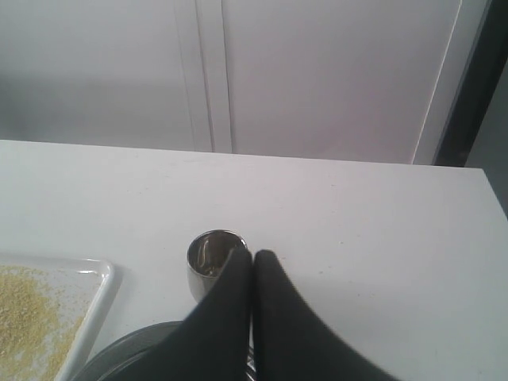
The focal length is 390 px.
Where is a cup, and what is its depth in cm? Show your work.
Position in the image: (205, 255)
Edges: (188, 280), (231, 231)
Size in the image = sqrt((231 - 188)^2 + (280 - 231)^2) = 65 px
Real size: about 7.4 cm
Distance from the camera = focal length * real size / size in the image = 390 * 7.4 / 65 = 44.4 cm
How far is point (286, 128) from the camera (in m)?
1.18
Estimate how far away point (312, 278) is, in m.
0.51
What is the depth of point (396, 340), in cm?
44.1
